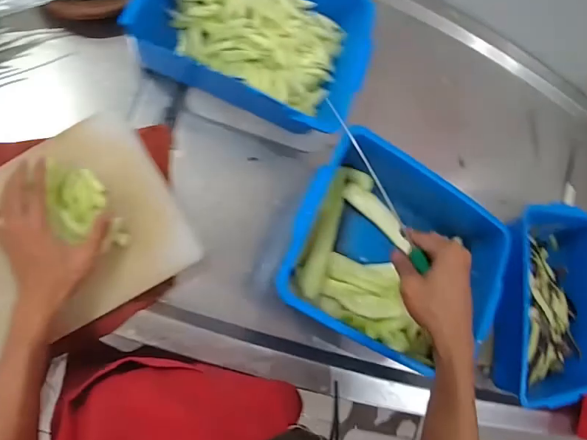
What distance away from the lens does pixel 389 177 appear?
62.2 centimetres

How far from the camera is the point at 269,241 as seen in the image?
2.005ft

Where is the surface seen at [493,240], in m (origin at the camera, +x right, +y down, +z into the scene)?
(0.297, 0.028, 0.624)

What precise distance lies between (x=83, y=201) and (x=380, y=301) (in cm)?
39.9

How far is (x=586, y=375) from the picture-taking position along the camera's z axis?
2.132 feet

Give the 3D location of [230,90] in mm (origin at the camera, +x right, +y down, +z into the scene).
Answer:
(-75, -163, 555)

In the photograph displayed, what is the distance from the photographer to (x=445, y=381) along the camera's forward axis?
1.399 feet

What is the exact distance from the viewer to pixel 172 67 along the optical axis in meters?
0.552

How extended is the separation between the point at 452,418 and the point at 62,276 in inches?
17.05

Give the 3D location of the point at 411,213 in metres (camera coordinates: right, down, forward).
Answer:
(0.177, -0.010, 0.664)

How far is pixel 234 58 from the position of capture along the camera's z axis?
1.903 feet

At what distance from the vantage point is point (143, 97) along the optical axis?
1.884ft

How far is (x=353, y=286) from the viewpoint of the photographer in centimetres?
59.1

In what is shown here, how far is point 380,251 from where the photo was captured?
0.645 m
